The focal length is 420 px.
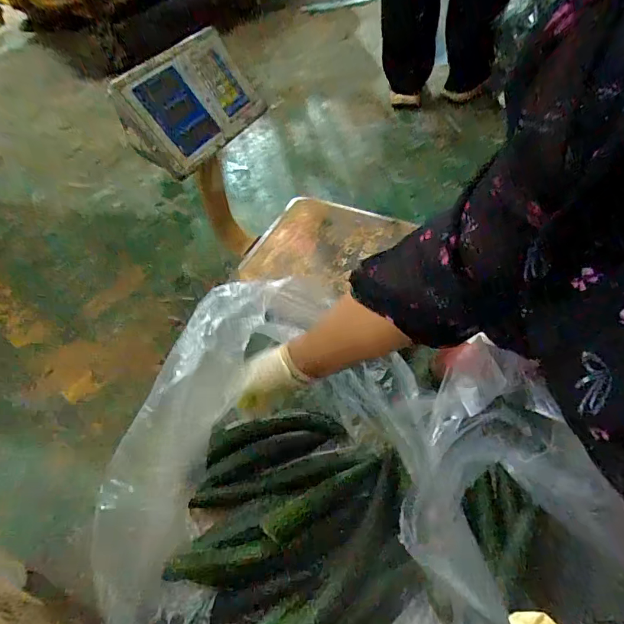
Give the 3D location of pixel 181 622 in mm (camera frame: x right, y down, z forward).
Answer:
(-151, 360, 491)

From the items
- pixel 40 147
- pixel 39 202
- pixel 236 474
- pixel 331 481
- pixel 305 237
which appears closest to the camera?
pixel 331 481

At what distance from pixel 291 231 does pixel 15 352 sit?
60.5 cm

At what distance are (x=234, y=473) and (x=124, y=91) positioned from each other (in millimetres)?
556

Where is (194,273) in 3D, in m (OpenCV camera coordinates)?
(-0.270, -0.088, 0.973)

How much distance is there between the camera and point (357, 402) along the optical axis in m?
0.595

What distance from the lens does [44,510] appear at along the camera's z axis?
2.207 feet

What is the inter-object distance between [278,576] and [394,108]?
1237 mm

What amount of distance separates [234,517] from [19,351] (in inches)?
22.81

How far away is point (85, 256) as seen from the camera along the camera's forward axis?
3.083ft

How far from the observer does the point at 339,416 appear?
65.6cm

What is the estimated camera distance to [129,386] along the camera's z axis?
0.857 meters

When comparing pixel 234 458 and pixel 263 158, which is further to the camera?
pixel 263 158

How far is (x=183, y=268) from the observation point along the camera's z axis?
97.2cm

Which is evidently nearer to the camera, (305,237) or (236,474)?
(236,474)

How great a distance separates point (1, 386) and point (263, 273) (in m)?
0.533

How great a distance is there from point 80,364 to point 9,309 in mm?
226

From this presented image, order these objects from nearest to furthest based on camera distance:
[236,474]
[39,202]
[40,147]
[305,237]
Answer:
[236,474], [305,237], [39,202], [40,147]

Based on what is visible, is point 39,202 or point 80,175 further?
point 80,175

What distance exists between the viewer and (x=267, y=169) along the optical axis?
1242mm

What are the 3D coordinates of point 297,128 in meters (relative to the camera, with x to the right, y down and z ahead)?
(-0.044, -0.553, 1.273)

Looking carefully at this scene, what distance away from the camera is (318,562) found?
524mm

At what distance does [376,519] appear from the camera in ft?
1.780
